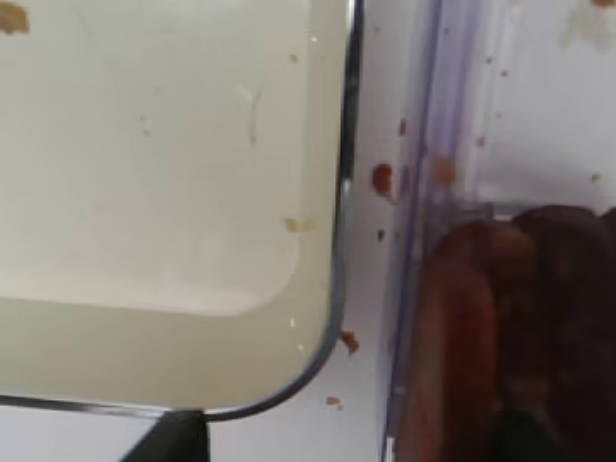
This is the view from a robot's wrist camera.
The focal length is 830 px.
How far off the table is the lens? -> The camera is 16.0 cm above the table.
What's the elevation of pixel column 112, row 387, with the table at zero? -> Relative to the table, the height of pixel column 112, row 387 is 2.2 cm.
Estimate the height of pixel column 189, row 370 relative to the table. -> Measured up from the table, pixel column 189, row 370 is at 1.6 cm.
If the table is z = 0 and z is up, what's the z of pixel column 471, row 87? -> Measured up from the table, pixel column 471, row 87 is at 0.0 cm.
